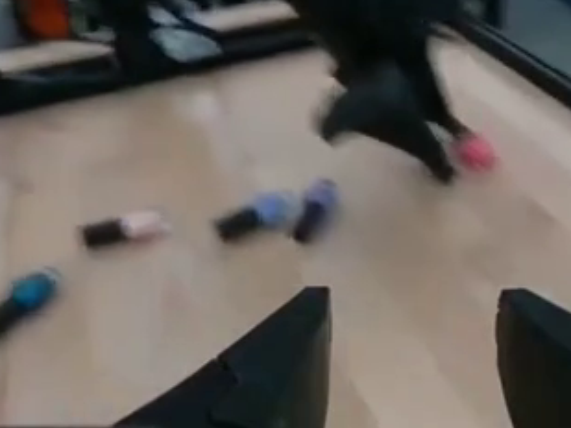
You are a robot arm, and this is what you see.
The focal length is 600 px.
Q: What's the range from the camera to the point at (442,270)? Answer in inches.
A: It's roughly 15.4 inches from the lens.
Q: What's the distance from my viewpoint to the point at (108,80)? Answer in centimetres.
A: That's 64.7 centimetres.
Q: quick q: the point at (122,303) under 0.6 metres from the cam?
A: yes
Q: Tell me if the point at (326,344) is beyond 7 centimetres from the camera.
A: yes
